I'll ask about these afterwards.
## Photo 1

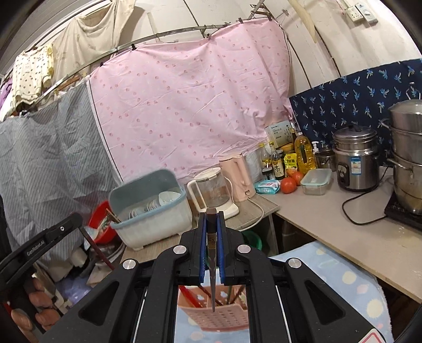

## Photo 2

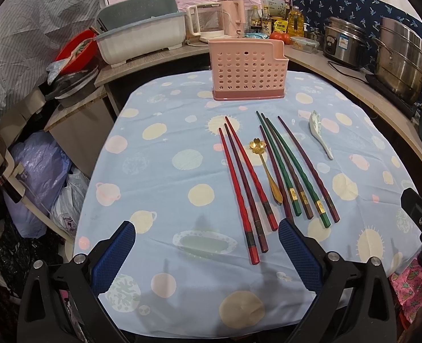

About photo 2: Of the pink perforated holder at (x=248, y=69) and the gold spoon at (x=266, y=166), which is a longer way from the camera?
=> pink perforated holder
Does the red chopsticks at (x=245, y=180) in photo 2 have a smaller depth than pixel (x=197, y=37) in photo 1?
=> yes
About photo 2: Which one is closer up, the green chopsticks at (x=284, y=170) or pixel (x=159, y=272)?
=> pixel (x=159, y=272)
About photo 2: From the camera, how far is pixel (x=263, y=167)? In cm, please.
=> 25.8
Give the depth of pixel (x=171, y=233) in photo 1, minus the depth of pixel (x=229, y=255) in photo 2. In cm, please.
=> 54.7
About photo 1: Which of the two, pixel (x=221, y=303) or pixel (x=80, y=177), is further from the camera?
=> pixel (x=80, y=177)
